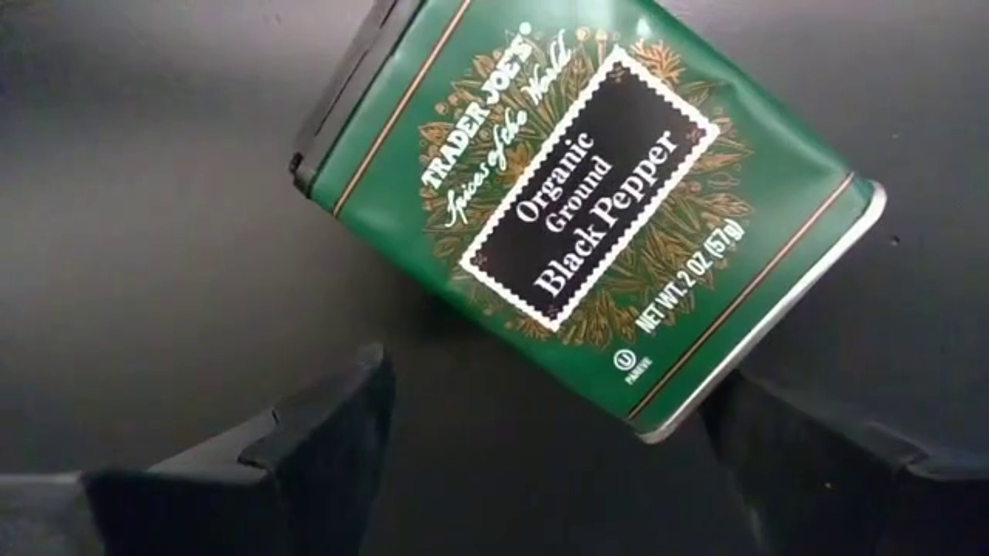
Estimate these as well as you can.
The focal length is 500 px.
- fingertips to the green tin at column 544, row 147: 2.1 in
